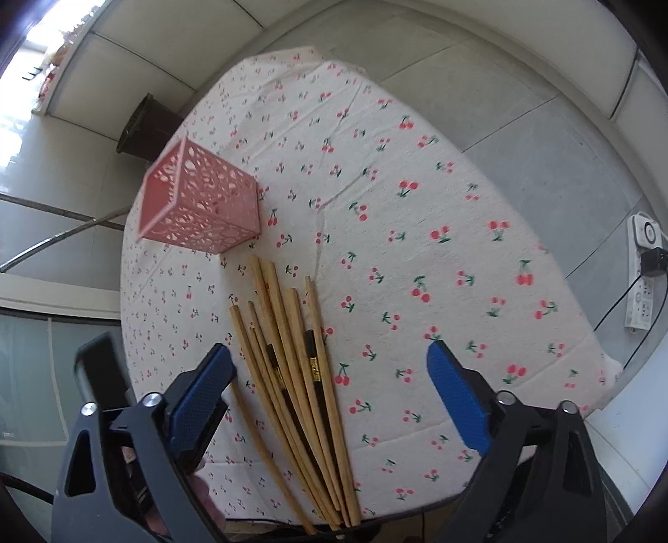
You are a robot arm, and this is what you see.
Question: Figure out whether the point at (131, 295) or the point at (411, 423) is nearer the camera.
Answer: The point at (411, 423), it seems.

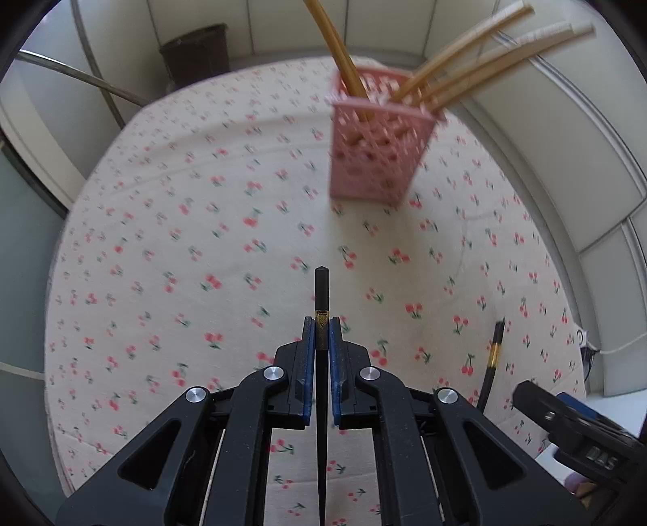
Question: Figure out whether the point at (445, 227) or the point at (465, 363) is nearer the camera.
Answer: The point at (465, 363), it seems.

